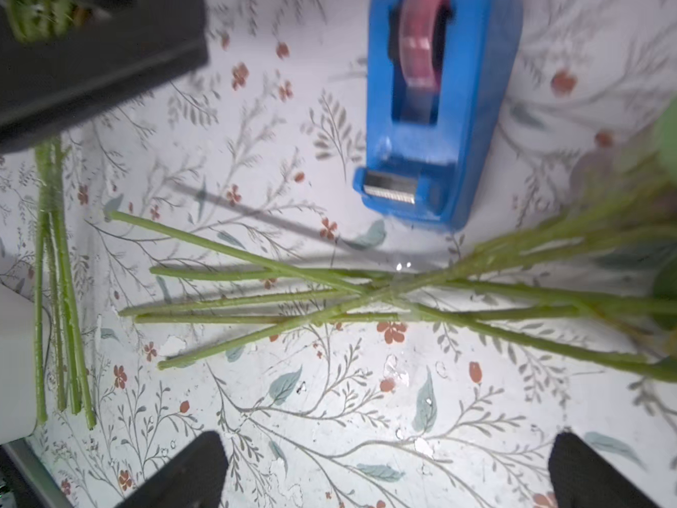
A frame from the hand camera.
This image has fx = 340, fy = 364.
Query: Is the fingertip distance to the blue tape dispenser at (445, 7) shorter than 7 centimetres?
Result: no
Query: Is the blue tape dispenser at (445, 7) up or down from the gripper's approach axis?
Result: up
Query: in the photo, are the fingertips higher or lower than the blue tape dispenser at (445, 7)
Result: lower
